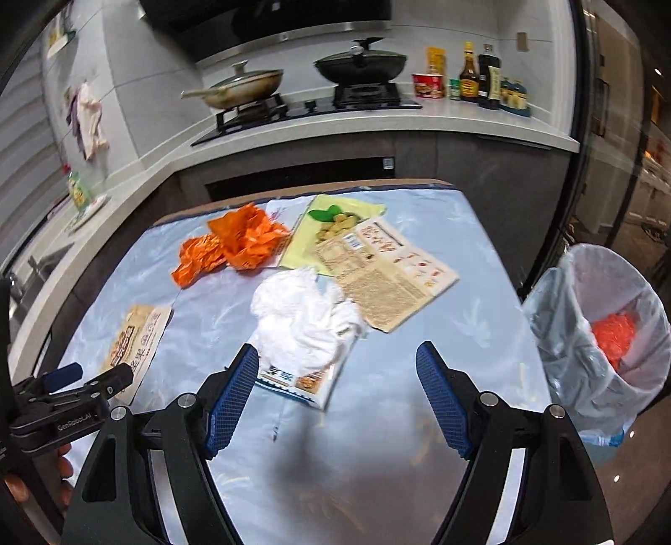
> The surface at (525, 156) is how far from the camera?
22.3 inches.
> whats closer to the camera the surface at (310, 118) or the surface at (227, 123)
The surface at (310, 118).
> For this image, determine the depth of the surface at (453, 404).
2.9 inches.
